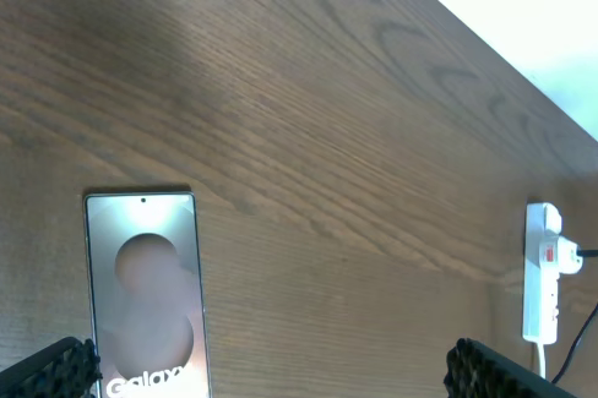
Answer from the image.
Input: What advance is still needed to bring the fingertips level with the phone at (x=140, y=224)?
[A] 12.4 cm [B] 17.8 cm
Output: B
Input: How far do I need to slide sideways to line up with the phone at (x=140, y=224)?
[A] left 9.3 cm [B] right 9.3 cm
Output: A
